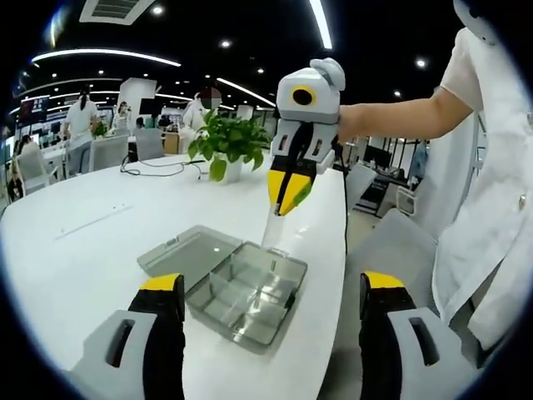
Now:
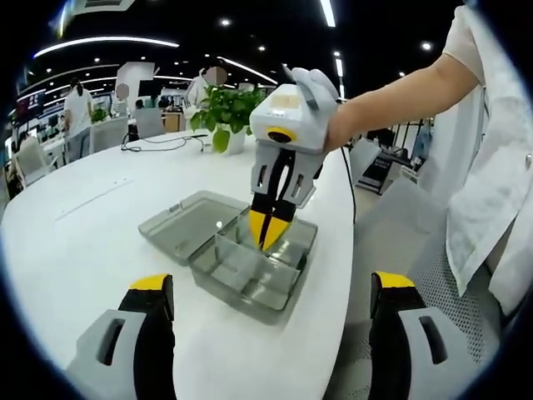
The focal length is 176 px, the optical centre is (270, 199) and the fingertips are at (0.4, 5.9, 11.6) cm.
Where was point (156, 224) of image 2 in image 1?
[154, 257]
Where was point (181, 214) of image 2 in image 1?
[177, 248]
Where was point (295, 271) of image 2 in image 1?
[283, 309]
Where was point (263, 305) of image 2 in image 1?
[252, 339]
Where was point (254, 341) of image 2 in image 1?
[243, 371]
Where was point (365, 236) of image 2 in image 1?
[356, 267]
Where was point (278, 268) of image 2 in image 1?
[268, 304]
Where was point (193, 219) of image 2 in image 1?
[189, 254]
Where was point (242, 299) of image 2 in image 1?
[233, 333]
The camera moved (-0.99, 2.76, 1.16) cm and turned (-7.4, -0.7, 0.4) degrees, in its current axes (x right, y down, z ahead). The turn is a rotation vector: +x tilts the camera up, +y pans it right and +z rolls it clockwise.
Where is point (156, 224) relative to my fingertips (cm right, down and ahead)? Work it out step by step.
Same point in image 1: (154, 257)
Lens distortion: too large to triangulate
Estimated depth ≈ 22.6 cm
Right of the camera ≈ -17.4 cm
Down from the camera ≈ 3.9 cm
Offset = (right, down, depth) - fingertips = (-17.4, 3.9, 22.6) - (0.4, 5.9, 11.6) = (-17.8, -2.0, 11.0) cm
Between the fingers? no
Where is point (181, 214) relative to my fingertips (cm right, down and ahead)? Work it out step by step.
Same point in image 1: (177, 248)
Lens distortion: too large to triangulate
Estimated depth ≈ 27.0 cm
Right of the camera ≈ -15.1 cm
Down from the camera ≈ 2.6 cm
Offset = (right, down, depth) - fingertips = (-15.1, 2.6, 27.0) - (0.4, 5.9, 11.6) = (-15.5, -3.3, 15.4) cm
Between the fingers? no
